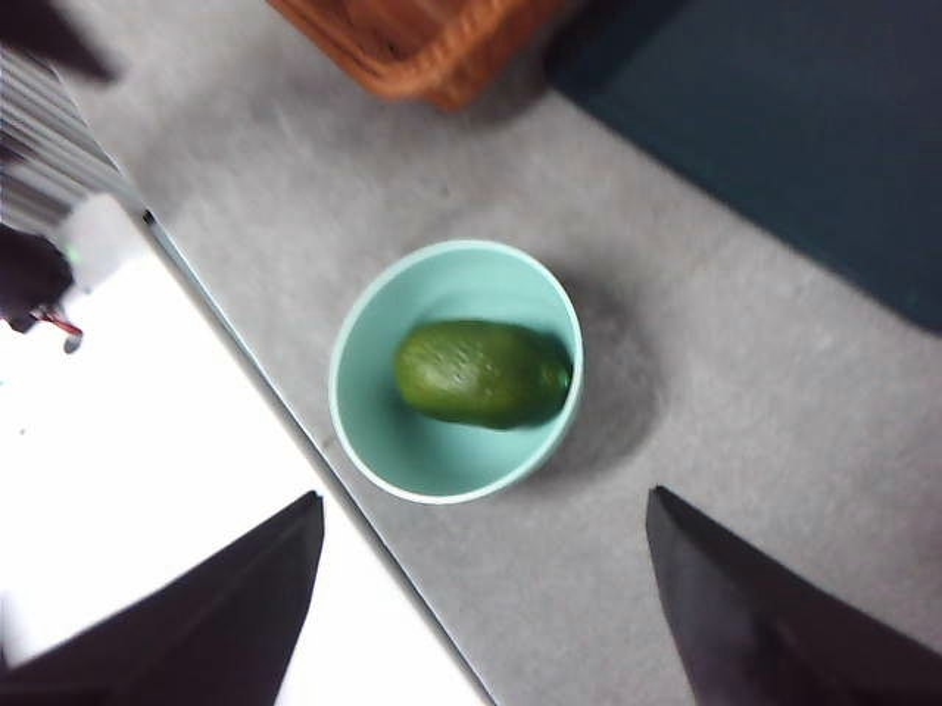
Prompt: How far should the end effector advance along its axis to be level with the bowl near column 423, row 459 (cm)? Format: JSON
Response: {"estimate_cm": 17.4}

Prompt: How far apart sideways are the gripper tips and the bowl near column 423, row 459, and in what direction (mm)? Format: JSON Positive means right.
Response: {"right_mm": -29}

